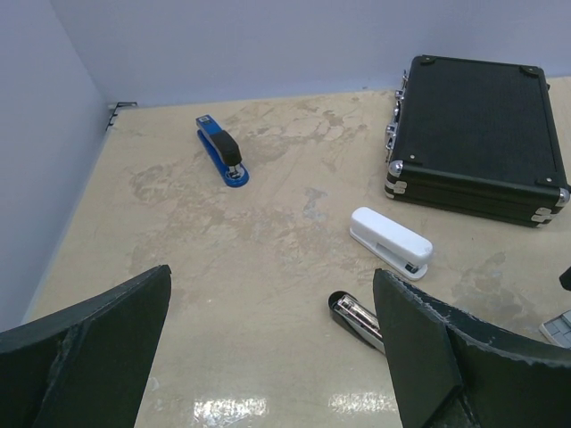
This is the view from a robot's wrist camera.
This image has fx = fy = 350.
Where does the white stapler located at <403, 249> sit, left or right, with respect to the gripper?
right
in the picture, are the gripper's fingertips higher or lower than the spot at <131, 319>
higher
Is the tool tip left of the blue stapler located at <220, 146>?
no
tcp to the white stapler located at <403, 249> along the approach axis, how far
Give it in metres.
roughly 0.145m
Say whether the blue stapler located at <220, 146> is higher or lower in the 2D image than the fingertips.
higher
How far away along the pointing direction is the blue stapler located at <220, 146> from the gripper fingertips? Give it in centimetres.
roughly 31.6cm
